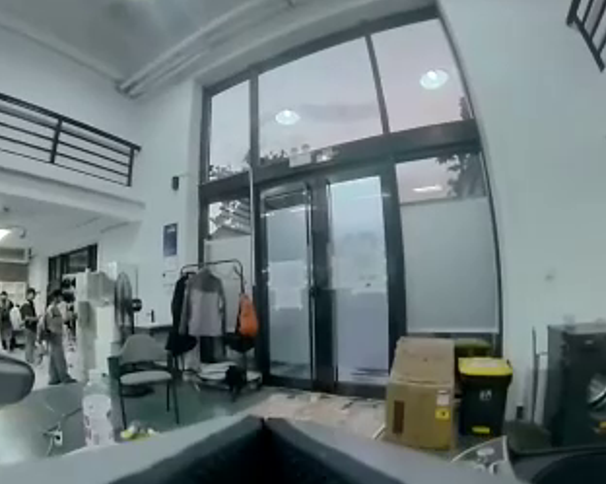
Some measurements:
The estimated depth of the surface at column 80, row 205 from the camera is 325.0 centimetres.
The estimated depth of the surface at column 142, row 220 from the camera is 405.3 centimetres.
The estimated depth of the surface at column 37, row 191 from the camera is 271.6 centimetres.
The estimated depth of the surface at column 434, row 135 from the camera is 284.4 centimetres.
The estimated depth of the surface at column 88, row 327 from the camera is 362.7 centimetres.
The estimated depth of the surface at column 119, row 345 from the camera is 334.6 centimetres.
